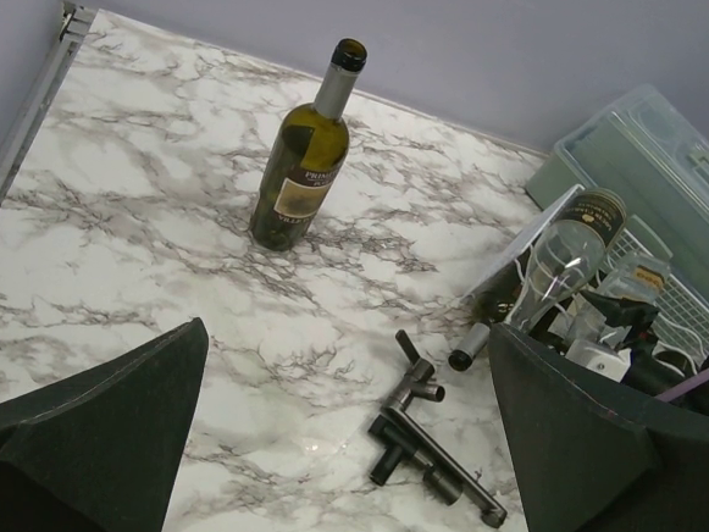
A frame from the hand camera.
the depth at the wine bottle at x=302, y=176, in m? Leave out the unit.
0.500
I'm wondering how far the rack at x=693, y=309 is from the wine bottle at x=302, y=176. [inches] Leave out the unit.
24.4
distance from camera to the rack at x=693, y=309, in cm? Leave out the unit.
69.7
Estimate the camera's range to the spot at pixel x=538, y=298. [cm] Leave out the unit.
55.3
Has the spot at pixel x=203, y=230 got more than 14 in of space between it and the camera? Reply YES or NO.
YES
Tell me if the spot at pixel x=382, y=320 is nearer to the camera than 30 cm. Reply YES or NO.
NO
